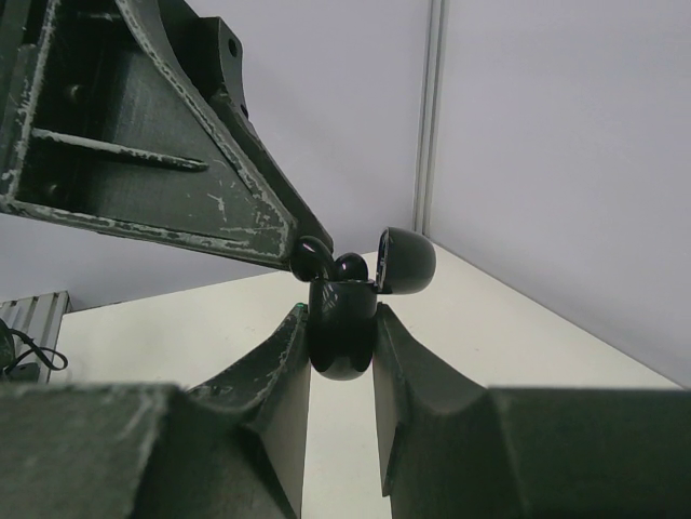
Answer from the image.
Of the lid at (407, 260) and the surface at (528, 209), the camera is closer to the lid at (407, 260).
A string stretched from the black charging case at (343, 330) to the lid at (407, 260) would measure 3 cm.
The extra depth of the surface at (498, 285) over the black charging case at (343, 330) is 62 cm.
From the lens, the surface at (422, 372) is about 9 cm away.
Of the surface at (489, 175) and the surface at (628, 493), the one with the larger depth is the surface at (489, 175).
